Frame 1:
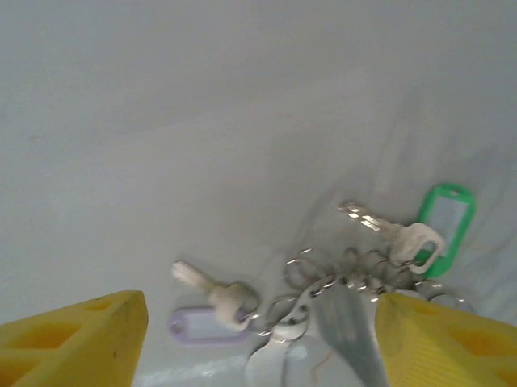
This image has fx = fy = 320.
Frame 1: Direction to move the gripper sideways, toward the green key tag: right.
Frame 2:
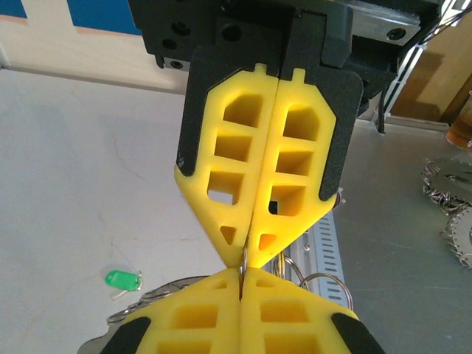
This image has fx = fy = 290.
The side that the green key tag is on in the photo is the left.
